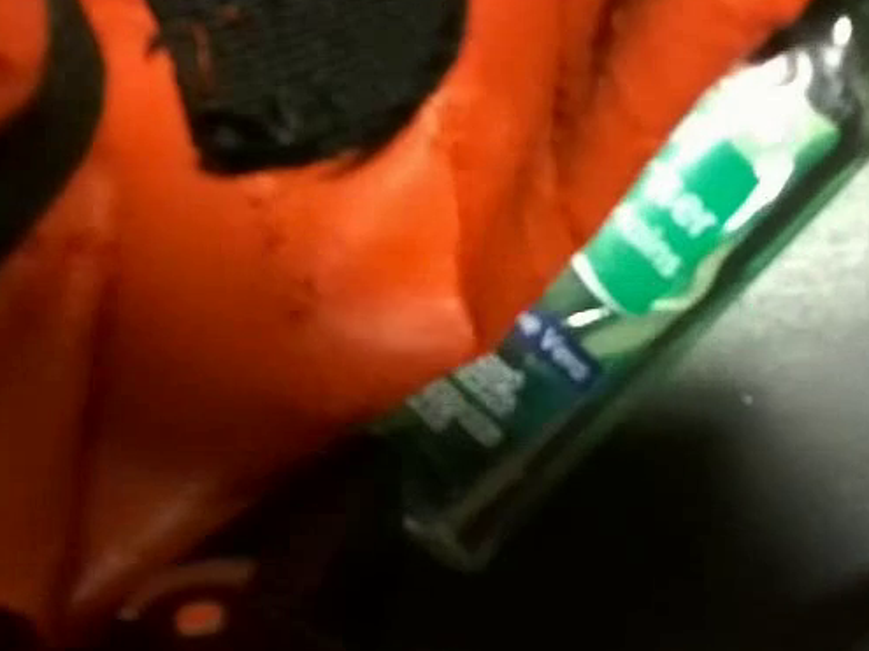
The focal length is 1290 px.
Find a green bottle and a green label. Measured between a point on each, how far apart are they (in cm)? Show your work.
Green bottle: pixel (490, 432), depth ≈ 15.1 cm
Green label: pixel (646, 257), depth ≈ 14.4 cm
Gap across the image ≈ 2.7 cm
Depth gap = 15.1 - 14.4 = 0.7 cm
Straight-line distance = sqrt(gap across the image^2 + depth gap^2) = sqrt(2.7^2 + 0.7^2) = 2.8 cm
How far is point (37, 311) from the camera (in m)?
0.14
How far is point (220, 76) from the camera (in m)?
0.14
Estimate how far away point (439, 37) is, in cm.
13.0
